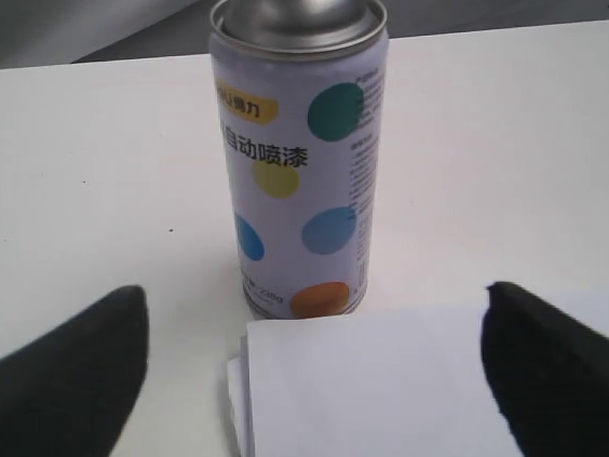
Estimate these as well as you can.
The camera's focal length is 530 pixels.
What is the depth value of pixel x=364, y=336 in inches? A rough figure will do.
About 9 inches.
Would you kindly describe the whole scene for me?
A spray can decorated with coloured dots and Chinese writing stands on a pale tabletop. In front of it, at the lower right, is a flat white item that looks like a stack of paper. Two dark, blurry gripper fingers reach in from the left and right edges.
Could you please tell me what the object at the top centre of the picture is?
A spray paint can
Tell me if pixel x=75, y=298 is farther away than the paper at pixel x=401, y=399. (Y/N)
Y.
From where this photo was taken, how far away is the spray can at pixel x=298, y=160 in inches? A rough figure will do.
About 7 inches.
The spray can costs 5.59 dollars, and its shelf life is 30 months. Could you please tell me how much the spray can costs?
5.59 dollars
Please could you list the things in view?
A spray can, a flat white paper-like stack, a pale tabletop and two dark gripper fingers are in view.
